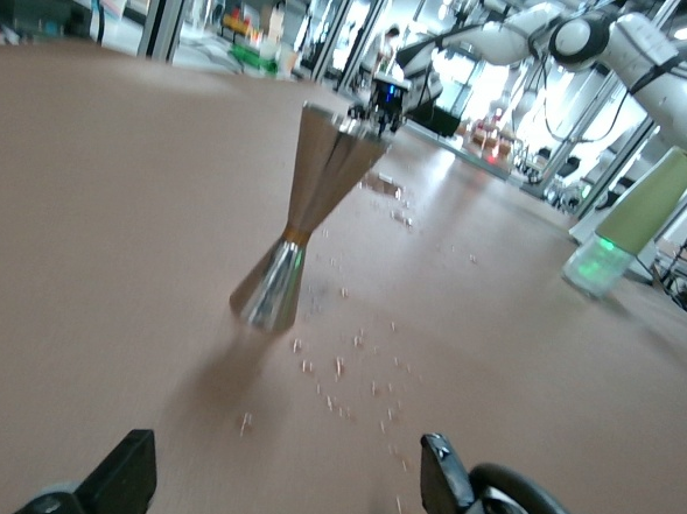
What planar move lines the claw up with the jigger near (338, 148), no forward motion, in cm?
2.0 right and 12.0 up
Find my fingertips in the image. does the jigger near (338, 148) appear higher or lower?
higher
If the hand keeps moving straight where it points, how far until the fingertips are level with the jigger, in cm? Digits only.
5.2
